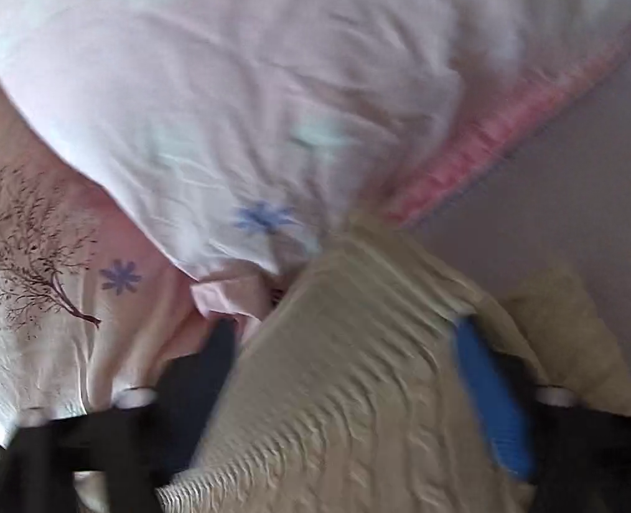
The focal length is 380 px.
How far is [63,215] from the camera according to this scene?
0.204 meters

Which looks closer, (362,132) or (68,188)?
(362,132)

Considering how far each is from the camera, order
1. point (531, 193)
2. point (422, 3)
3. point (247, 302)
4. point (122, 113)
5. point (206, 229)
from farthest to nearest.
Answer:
point (247, 302)
point (206, 229)
point (531, 193)
point (122, 113)
point (422, 3)

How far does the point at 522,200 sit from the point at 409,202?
0.180ft

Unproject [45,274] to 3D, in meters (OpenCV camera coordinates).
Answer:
(-0.178, 0.014, 0.206)

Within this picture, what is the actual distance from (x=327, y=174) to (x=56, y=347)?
231 millimetres

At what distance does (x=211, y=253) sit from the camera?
18.3 centimetres

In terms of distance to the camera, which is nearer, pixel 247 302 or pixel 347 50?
pixel 347 50

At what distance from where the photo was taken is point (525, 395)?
0.070 metres

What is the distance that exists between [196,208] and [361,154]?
0.072m

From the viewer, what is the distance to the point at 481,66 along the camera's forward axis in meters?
0.116

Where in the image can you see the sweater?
(348, 454)

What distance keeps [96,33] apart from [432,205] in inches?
6.44

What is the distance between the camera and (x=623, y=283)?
0.095m

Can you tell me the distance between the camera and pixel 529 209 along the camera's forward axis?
14.0 cm

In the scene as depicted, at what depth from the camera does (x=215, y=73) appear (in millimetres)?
109

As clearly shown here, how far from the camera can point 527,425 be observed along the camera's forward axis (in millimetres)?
63

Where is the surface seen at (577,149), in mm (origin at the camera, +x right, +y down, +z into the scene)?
(111, -44, 131)
